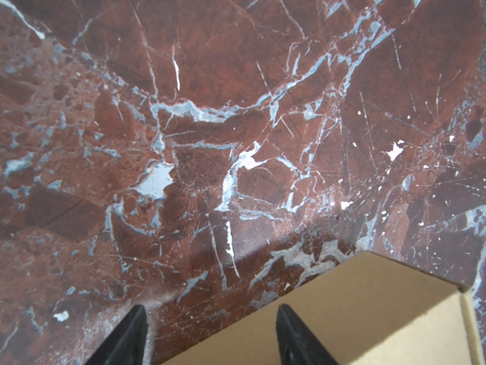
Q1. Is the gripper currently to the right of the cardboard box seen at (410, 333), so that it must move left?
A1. no

